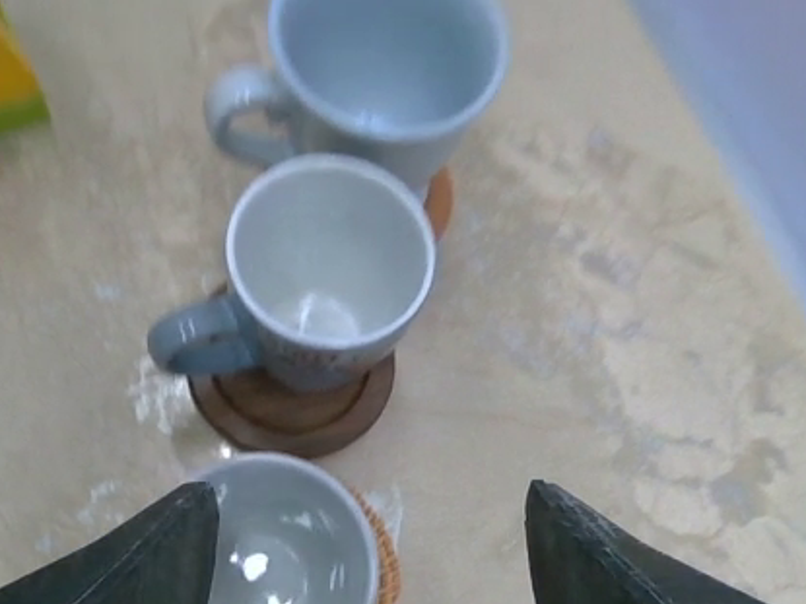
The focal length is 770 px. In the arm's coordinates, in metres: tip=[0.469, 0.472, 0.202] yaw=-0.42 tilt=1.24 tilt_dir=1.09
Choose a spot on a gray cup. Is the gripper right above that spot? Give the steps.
Gray cup: pixel (290, 571)
Spot straight below the gripper: (322, 566)
Error right in the picture: about -0.009 m
Error up in the picture: about -0.001 m
Picture right, in the arm's axes = (cos(yaw), sin(yaw)) = (cos(-0.42), sin(-0.42)) = (0.913, -0.408)
Picture up, in the arm's axes = (-sin(yaw), cos(yaw)) = (0.408, 0.913)
Move = error right * picture right + error up * picture up = -0.009 * (0.913, -0.408) + (-0.001) * (0.408, 0.913) = (-0.009, 0.003) m
Goal = tip + move = (0.469, 0.472) + (-0.009, 0.003) = (0.460, 0.475) m
Distance to move = sqrt((-0.009)^2 + 0.003^2) = 0.009 m
Lined up (within 0.02 m)? 0.009 < 0.02, so yes
